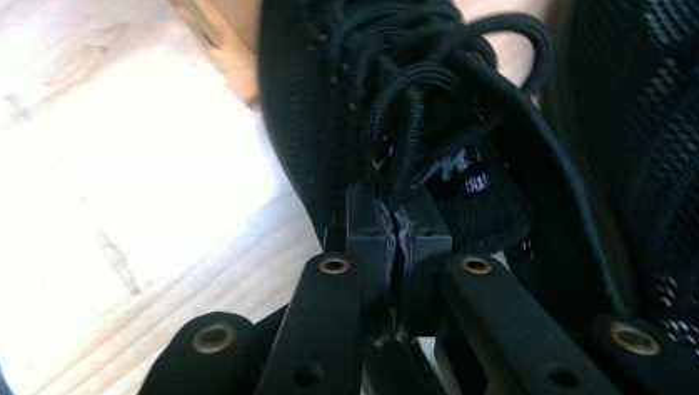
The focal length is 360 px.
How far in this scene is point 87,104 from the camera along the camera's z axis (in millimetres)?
220

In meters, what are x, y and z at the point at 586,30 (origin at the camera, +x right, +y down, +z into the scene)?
(0.115, -0.081, 0.175)

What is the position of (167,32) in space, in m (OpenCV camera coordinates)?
(-0.113, -0.102, 0.223)

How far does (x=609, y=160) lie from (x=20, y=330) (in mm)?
317

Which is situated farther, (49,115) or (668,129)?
(49,115)

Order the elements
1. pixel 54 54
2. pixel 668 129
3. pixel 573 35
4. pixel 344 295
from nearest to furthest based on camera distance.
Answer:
pixel 344 295 → pixel 668 129 → pixel 573 35 → pixel 54 54

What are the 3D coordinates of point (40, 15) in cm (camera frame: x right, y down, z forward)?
(-19.7, -11.6, 23.0)

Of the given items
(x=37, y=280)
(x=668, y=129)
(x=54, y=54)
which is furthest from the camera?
(x=54, y=54)

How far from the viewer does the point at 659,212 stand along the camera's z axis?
0.149 metres

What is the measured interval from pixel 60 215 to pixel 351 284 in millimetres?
219

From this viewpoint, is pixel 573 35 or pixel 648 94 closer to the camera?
pixel 648 94

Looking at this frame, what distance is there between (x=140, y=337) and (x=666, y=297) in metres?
0.250

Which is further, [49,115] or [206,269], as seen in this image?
[49,115]

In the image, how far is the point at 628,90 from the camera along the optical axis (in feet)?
0.519

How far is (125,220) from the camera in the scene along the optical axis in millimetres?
207

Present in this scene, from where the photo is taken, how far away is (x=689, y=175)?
0.467ft

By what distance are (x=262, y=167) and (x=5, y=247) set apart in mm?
156

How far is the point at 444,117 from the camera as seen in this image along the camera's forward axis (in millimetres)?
126

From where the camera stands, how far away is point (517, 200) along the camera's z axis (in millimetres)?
128

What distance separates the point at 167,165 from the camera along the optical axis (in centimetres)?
21.1

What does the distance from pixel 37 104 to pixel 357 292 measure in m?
0.258

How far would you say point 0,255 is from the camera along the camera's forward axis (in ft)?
0.683

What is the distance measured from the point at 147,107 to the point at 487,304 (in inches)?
8.81
